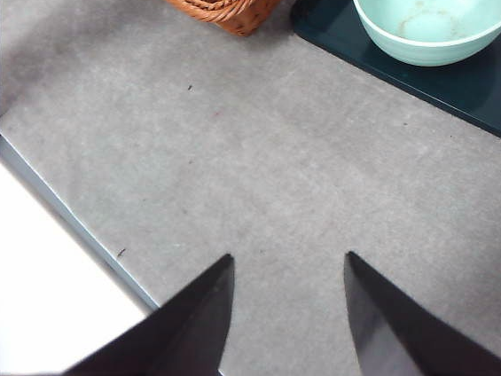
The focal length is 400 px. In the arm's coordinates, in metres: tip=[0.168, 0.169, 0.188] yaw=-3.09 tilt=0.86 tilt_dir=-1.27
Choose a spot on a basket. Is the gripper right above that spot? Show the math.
Basket: at (239, 11)
Where the gripper would land: (355, 320)
Error right in the picture ≈ -0.068 m
Error up in the picture ≈ 0.229 m
Picture right, in the arm's axes = (cos(yaw), sin(yaw)) = (cos(-3.09), sin(-3.09)) = (-0.999, -0.052)
Picture up, in the arm's axes = (-sin(yaw), cos(yaw)) = (0.052, -0.999)
Move = error right × picture right + error up × picture up = -0.068 × (-0.999, -0.052) + 0.229 × (0.052, -0.999) = (0.080, -0.225) m
Target = tip + move = (0.168, 0.169) + (0.080, -0.225) = (0.248, -0.056) m
Distance to move = √(0.080² + (-0.225)²) = 0.239 m
Lined up (within 0.02 m)? 0.239 ≥ 0.02, so no
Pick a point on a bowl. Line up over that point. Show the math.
Bowl: at (431, 11)
Where the gripper would land: (355, 320)
Error right in the picture ≈ 0.083 m
Error up in the picture ≈ 0.245 m
Picture right, in the arm's axes = (cos(yaw), sin(yaw)) = (cos(-3.09), sin(-3.09)) = (-0.999, -0.052)
Picture up, in the arm's axes = (-sin(yaw), cos(yaw)) = (0.052, -0.999)
Move = error right × picture right + error up × picture up = 0.083 × (-0.999, -0.052) + 0.245 × (0.052, -0.999) = (-0.070, -0.249) m
Target = tip + move = (0.168, 0.169) + (-0.070, -0.249) = (0.098, -0.080) m
Distance to move = √((-0.070)² + (-0.249)²) = 0.259 m
Lined up to begin with (within 0.02 m)? 0.259 ≥ 0.02, so no
